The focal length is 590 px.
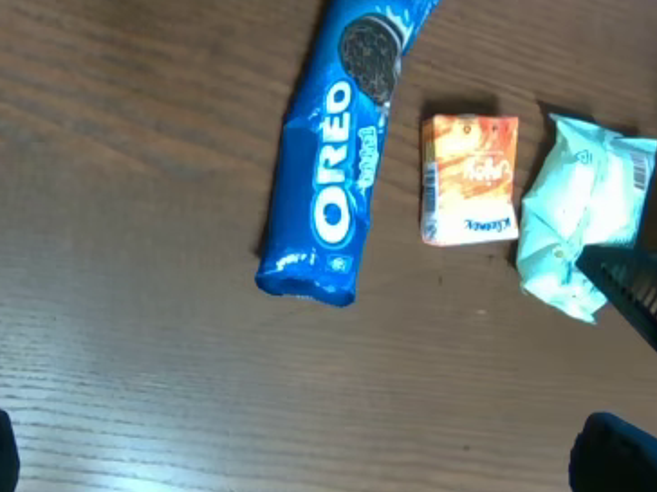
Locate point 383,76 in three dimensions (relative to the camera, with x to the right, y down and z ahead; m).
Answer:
(0.029, -0.089, 0.310)

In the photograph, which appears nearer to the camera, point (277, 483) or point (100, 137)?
point (100, 137)

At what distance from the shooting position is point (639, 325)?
13.89 inches

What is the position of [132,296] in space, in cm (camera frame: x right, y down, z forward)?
(-10.5, 2.7, 30.9)

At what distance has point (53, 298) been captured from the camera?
0.296 metres

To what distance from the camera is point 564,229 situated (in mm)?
374

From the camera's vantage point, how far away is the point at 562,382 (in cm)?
41.2

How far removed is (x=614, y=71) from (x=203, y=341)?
0.321 meters

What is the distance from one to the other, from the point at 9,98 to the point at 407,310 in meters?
0.251

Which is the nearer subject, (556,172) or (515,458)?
(556,172)

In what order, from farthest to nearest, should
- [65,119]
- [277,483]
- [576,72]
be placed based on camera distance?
[576,72]
[277,483]
[65,119]

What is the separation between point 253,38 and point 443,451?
0.281 meters

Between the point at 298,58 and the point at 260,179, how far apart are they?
2.80 inches

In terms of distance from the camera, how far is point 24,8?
0.277 meters

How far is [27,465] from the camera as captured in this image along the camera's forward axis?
0.300m

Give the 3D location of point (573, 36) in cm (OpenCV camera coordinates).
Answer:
(15.8, -13.6, 38.7)

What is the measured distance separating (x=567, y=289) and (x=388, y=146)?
0.143 metres

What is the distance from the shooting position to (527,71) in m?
0.378

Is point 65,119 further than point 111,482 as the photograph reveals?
No

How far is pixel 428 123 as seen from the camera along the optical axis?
0.339 m

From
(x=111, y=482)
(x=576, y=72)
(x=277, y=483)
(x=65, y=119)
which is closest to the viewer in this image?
(x=65, y=119)

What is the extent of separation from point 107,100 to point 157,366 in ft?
0.477

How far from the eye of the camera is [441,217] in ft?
1.110
